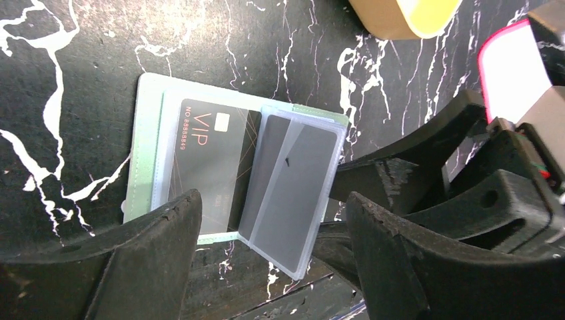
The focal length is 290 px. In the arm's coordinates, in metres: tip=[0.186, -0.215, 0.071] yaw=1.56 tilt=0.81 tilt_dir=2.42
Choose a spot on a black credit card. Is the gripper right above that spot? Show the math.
Black credit card: at (218, 127)
Spot straight below the gripper: (227, 169)
Error right in the image ≈ -0.004 m
Error up in the image ≈ 0.029 m
Image right, in the arm's axes = (cos(yaw), sin(yaw)) = (cos(1.56), sin(1.56)) = (0.011, 1.000)
Image up, in the arm's axes = (-sin(yaw), cos(yaw)) = (-1.000, 0.011)
Move = error right × image right + error up × image up = -0.004 × (0.011, 1.000) + 0.029 × (-1.000, 0.011) = (-0.029, -0.004) m
New position = tip + move = (0.186, -0.215) + (-0.029, -0.004) = (0.157, -0.219) m
Length of the move = √((-0.029)² + (-0.004)²) = 0.029 m
Lined up (within 0.02 m)? 0.029 ≥ 0.02, so no
